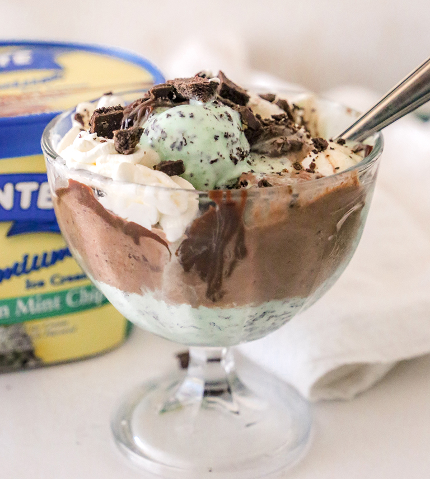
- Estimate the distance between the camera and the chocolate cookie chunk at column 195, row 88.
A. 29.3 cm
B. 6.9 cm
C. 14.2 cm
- A
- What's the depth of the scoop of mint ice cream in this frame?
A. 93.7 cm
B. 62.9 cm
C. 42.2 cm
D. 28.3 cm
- D
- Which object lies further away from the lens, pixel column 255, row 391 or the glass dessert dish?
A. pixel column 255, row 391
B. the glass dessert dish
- A
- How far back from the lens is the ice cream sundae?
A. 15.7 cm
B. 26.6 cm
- B
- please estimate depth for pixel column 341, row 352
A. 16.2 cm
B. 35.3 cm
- B
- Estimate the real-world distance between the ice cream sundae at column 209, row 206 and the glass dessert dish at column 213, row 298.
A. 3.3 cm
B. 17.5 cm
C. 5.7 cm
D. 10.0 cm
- A
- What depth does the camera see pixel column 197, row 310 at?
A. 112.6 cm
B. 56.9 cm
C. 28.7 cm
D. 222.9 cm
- C
